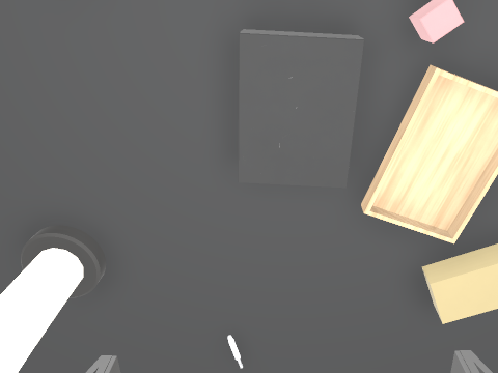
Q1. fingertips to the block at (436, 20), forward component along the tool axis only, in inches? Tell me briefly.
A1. Approx. 11.3 in.

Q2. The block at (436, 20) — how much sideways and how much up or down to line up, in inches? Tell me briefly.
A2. Shift 5.1 in right and 3.5 in up.

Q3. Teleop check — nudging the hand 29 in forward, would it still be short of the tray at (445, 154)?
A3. No

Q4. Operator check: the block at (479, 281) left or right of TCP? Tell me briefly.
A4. Should be right.

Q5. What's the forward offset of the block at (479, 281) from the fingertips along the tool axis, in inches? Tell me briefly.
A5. 11.6 in or so.

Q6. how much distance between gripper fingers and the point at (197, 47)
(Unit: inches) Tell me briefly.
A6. Something like 13.5 in.

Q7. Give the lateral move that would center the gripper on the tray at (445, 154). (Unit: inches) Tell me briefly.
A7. Looks like 6.7 in right.

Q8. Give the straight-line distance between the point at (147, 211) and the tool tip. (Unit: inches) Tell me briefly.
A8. About 15.1 in from the point at (147, 211).

